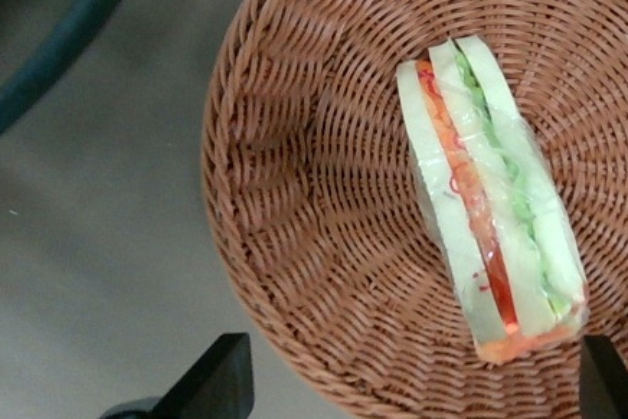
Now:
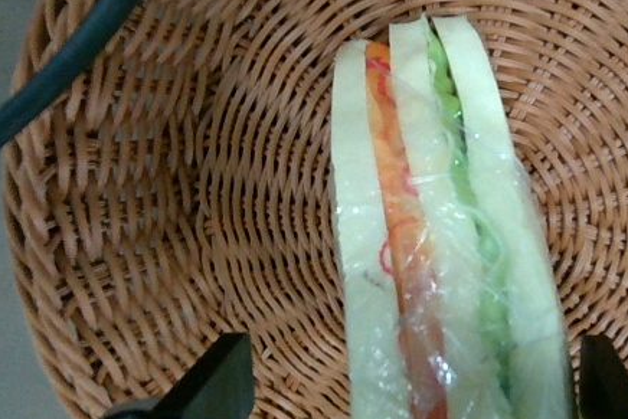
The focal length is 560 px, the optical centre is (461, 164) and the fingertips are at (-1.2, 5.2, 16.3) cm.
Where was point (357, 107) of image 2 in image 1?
[418, 102]
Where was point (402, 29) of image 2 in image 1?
[437, 50]
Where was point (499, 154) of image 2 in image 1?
[510, 117]
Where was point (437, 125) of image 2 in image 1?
[470, 106]
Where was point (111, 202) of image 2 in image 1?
[263, 190]
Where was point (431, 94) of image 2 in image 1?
[463, 87]
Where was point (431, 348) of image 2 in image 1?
[488, 225]
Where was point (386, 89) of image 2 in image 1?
[434, 89]
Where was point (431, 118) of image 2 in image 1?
[466, 102]
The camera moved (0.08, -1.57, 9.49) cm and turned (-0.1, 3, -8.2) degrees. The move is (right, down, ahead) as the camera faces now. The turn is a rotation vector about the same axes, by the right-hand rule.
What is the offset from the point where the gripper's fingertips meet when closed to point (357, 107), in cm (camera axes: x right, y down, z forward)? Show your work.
In image 1: (418, 102)
Lens distortion: small
Corrected for the turn = (418, 102) rotated by (0.1, -3, 8.2) degrees = (398, 93)
Shift in x = 398 - 357 = 41 px
Pixels from centre = 398 - 461 = -63 px
Depth = (focal length * move right - pixels from centre * move ahead) / shift = (560 * 0.08 - (-63) * 9.49) / 41 = (44.8 - (-597.87)) / 41 = 642.67 / 41 = 15.7 cm
Right of the camera = (x - centre x) * depth / focal length = (357 - 461) * 15.7 / 560 = -2.9 cm
Down from the camera = (y - centre y) * depth / focal length = (107 - 164) * 15.7 / 560 = -1.6 cm
Offset = (right, down, depth) - fingertips = (-2.9, -1.6, 15.7) - (-1.2, 5.2, 16.3) = (-1.7, -6.8, -0.6) cm
Would the fingertips close on that exact spot? no
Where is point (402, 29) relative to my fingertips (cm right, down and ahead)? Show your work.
In image 1: (437, 50)
Lens distortion: small
Corrected for the turn = (437, 50) rotated by (0.1, -3, 8.2) degrees = (424, 44)
Shift in x = 424 - 402 = 22 px
Pixels from centre = 424 - 461 = -37 px
Depth = (focal length * move right - pixels from centre * move ahead) / shift = (560 * 0.08 - (-37) * 9.49) / 22 = (44.8 - (-351.13)) / 22 = 395.93 / 22 = 18.0 cm
Right of the camera = (x - centre x) * depth / focal length = (402 - 461) * 18.0 / 560 = -1.9 cm
Down from the camera = (y - centre y) * depth / focal length = (29 - 164) * 18.0 / 560 = -4.3 cm
Offset = (right, down, depth) - fingertips = (-1.9, -4.3, 18.0) - (-1.2, 5.2, 16.3) = (-0.7, -9.5, 1.7) cm
Would the fingertips close on that exact spot? no
